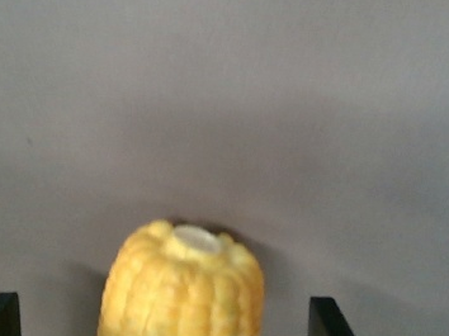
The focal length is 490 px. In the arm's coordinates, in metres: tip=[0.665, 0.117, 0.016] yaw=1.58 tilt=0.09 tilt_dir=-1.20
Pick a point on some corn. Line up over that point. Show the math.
Corn: at (182, 298)
Spot straight below the gripper: (168, 307)
Error right in the picture ≈ 0.007 m
Error up in the picture ≈ 0.015 m
Picture right, in the arm's axes = (cos(yaw), sin(yaw)) = (cos(1.58), sin(1.58)) = (-0.009, 1.000)
Picture up, in the arm's axes = (-sin(yaw), cos(yaw)) = (-1.000, -0.009)
Move = error right × picture right + error up × picture up = 0.007 × (-0.009, 1.000) + 0.015 × (-1.000, -0.009) = (-0.015, 0.007) m
New position = tip + move = (0.665, 0.117) + (-0.015, 0.007) = (0.650, 0.124) m
Distance to move = √((-0.015)² + 0.007²) = 0.017 m
Lined up before the move (within 0.02 m)? 0.017 < 0.02, so yes
